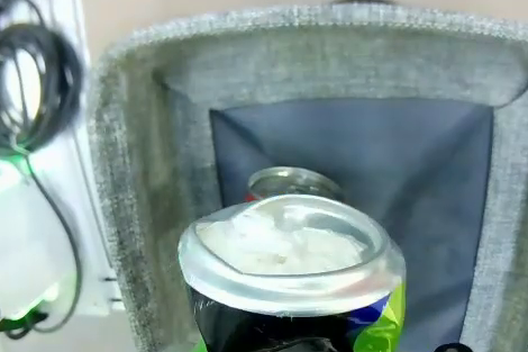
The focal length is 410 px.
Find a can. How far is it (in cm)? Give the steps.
Position in the image: (284, 179)
Opposite edges: (248, 184), (333, 182)
Size in the image = √((333 − 248)² + (184 − 182)²) = 85 px
Real size ≈ 4.9 cm
Distance = focal length × real size ÷ size in the image = 410 × 4.9 ÷ 85 = 23.6 cm
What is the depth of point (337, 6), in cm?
12.7
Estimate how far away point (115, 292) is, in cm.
49.1
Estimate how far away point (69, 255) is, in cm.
44.9
